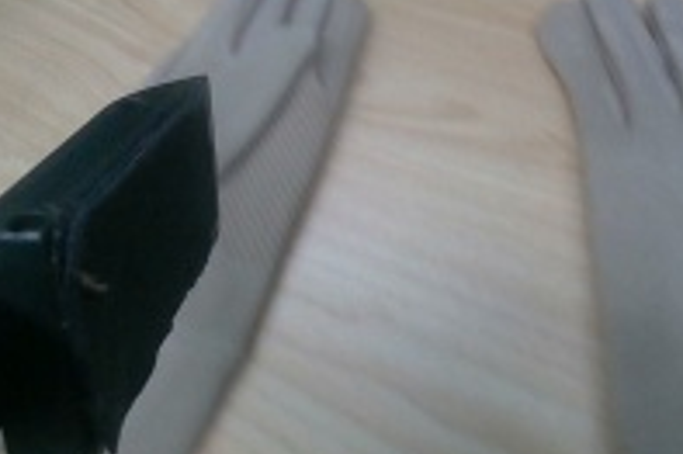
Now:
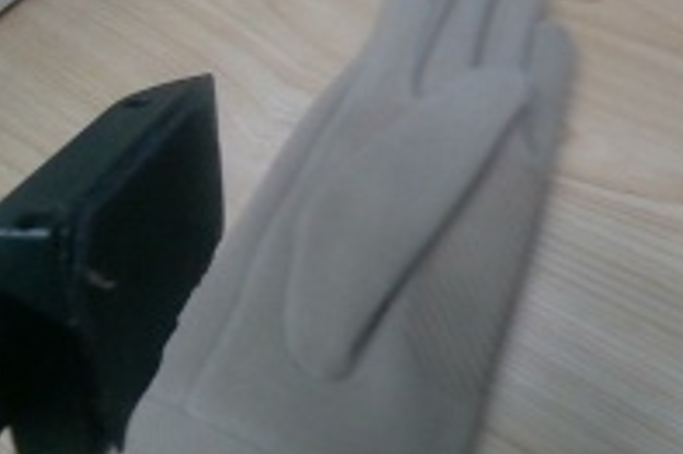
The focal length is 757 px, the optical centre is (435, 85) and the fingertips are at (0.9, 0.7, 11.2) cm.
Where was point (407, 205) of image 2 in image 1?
[222, 132]
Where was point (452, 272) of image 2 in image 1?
[256, 177]
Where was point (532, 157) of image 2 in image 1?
[325, 92]
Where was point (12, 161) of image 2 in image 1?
out of view
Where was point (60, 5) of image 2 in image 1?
out of view
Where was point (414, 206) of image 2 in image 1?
[227, 132]
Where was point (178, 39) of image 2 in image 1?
[46, 33]
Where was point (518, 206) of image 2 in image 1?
[312, 127]
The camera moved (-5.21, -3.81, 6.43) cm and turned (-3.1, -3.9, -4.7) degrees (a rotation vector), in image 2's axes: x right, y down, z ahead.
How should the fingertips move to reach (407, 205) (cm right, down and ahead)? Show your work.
Match in image 1: (222, 132)
Lens distortion: small
Corrected for the turn = (222, 132) rotated by (3.1, 3.9, 4.7) degrees = (275, 75)
Disparity in x = 275 - 407 = -132 px
Pixels from centre = 275 - 435 = -160 px
Depth = (focal length × move right - pixels from centre × move ahead) / disparity = (757 × (-5.21) - (-160) × 6.43) / (-132) = (-3943.97 - (-1028.8)) / (-132) = -2915.17 / (-132) = 22.1 cm
Right of the camera = (x - centre x) × depth / focal length = (407 - 435) × 22.1 / 757 = -0.8 cm
Down from the camera = (y - centre y) × depth / focal length = (205 - 85) × 22.1 / 757 = 3.5 cm
Offset = (right, down, depth) - fingertips = (-0.8, 3.5, 22.1) - (0.9, 0.7, 11.2) = (-1.7, 2.8, 10.9) cm
Between the fingers? no
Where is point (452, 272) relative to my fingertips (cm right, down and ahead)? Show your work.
Match in image 1: (256, 177)
Lens distortion: small
Corrected for the turn = (256, 177) rotated by (3.1, 3.9, 4.7) degrees = (305, 122)
Disparity in y = 122 - 272 = -150 px
Pixels from centre = 122 - 85 = 37 px
Depth = (focal length × move down - pixels from centre × move ahead) / disparity = (757 × (-3.81) - 37 × 6.43) / (-150) = (-2884.17 - 237.91) / (-150) = -3122.08 / (-150) = 20.8 cm
Right of the camera = (x - centre x) × depth / focal length = (452 - 435) × 20.8 / 757 = 0.5 cm
Down from the camera = (y - centre y) × depth / focal length = (272 - 85) × 20.8 / 757 = 5.1 cm
Offset = (right, down, depth) - fingertips = (0.5, 5.1, 20.8) - (0.9, 0.7, 11.2) = (-0.4, 4.4, 9.6) cm
Between the fingers? no
